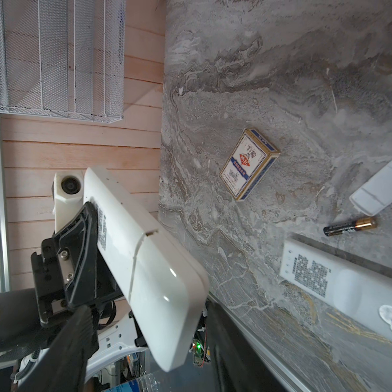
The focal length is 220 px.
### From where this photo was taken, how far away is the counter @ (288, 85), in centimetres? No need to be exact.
Approx. 32 cm.

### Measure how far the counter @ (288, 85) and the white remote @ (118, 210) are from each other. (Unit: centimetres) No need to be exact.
Approx. 29 cm.

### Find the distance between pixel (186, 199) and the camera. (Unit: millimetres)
Approx. 527 mm.

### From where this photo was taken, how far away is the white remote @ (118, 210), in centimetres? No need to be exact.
Approx. 12 cm.

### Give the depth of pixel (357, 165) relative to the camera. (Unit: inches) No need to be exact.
Approx. 10 in.

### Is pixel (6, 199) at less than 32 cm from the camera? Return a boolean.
False

